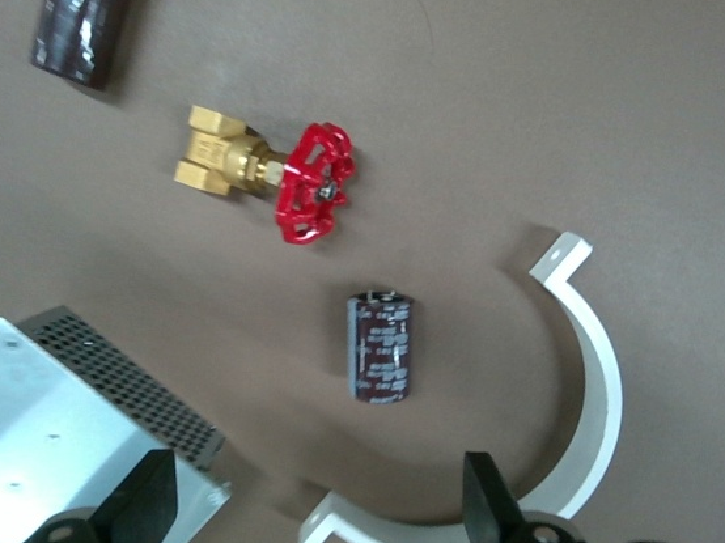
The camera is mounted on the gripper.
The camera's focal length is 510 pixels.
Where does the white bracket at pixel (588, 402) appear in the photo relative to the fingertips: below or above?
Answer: above
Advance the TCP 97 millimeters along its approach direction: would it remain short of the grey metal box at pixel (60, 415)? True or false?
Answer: false
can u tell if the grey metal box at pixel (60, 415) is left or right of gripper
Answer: left
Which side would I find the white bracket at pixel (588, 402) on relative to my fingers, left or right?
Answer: right
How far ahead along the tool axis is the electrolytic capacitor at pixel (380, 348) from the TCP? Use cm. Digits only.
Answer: 6.6
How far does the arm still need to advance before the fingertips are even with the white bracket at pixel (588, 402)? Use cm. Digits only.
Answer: 8.5
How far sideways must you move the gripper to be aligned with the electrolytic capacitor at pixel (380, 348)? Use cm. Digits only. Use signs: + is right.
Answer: 2.3
